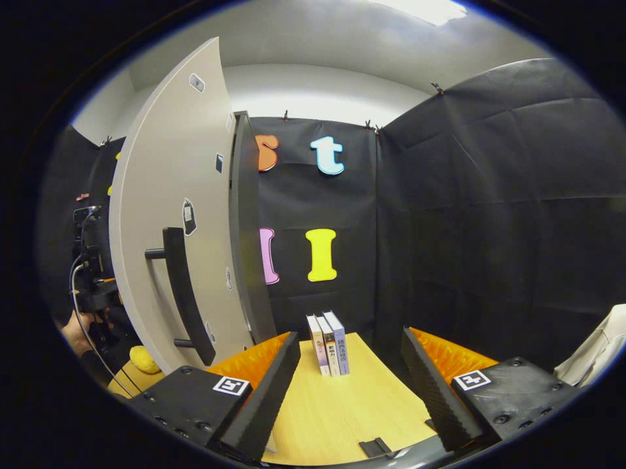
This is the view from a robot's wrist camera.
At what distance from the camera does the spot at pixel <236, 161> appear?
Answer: 0.424 m from the camera.
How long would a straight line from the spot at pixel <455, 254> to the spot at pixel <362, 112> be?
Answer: I'd say 1.187 m.
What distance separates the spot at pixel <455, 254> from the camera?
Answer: That's 0.599 m.
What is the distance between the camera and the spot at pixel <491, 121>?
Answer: It's about 0.373 m away.
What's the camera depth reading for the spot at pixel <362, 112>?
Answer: About 1.164 m from the camera.
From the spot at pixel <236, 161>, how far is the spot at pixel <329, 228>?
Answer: Roughly 0.707 m.
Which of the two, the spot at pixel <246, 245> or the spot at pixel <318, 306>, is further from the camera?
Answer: Probably the spot at pixel <318, 306>.
